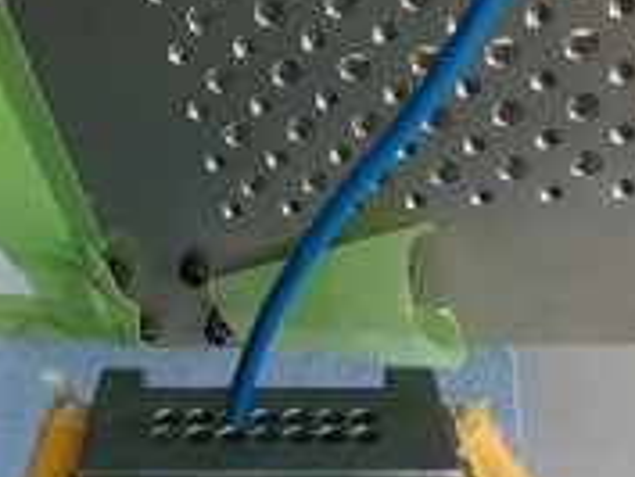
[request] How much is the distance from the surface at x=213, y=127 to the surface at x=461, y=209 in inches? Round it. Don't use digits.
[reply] three inches
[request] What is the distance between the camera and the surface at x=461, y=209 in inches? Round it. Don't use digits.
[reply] fourteen inches
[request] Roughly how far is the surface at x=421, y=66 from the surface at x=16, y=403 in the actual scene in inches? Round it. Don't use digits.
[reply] ten inches
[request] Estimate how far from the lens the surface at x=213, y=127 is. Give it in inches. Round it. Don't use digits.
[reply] thirteen inches
